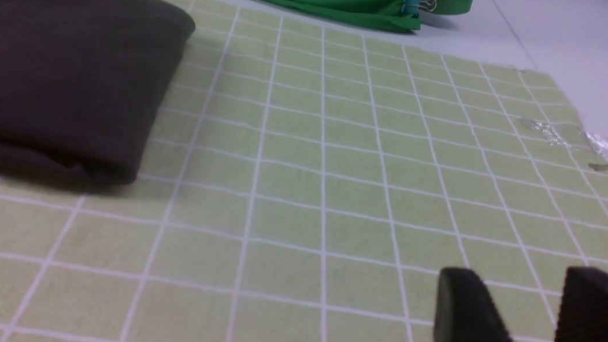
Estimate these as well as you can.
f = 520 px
In the real scene, point x=298, y=283 and point x=274, y=221 are separated by 0.051 metres, point to point.
Measured in 3D, the distance from point x=541, y=119 to point x=50, y=298 is 0.485 metres.
Depth-wise, of point x=11, y=298 and point x=58, y=193, the nearer is point x=11, y=298.
Comparing how far point x=50, y=298 and point x=411, y=263 are from the camera, the nearer is point x=50, y=298.
